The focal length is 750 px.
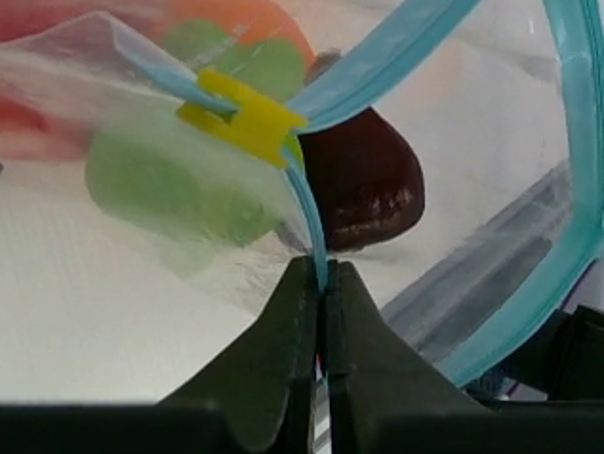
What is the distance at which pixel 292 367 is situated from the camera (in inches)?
3.55

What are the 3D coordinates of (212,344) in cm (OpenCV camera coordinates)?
(-4.3, 5.6, 36.8)

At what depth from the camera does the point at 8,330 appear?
283mm

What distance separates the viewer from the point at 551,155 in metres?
0.613

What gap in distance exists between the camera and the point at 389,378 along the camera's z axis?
86mm

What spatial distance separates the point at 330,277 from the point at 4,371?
0.661 feet

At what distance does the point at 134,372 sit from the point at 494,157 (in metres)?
0.326

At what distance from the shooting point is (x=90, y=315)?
1.016 feet

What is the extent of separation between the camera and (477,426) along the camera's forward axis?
0.110 feet

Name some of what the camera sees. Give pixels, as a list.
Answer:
- yellow slider [242, 119]

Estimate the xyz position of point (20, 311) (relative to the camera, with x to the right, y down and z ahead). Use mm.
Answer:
(-105, 31, 285)

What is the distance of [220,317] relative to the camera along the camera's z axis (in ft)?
1.206

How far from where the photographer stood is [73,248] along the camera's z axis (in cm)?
29.4

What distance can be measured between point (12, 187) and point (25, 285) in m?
0.039
